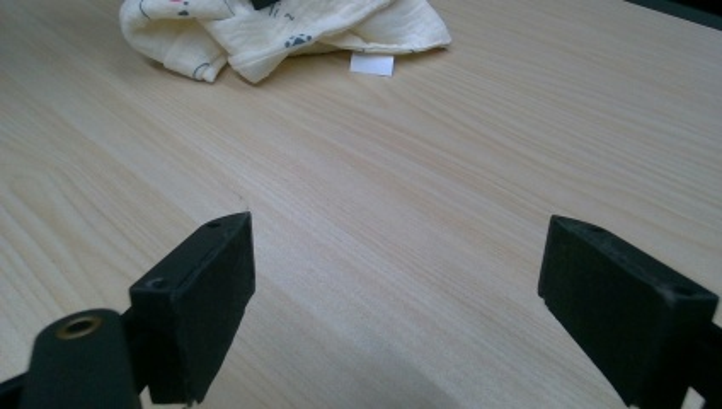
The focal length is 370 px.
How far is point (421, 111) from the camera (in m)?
0.234
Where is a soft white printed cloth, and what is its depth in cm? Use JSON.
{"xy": [196, 34], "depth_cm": 22.7}
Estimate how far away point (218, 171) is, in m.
0.183
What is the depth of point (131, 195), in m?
0.168
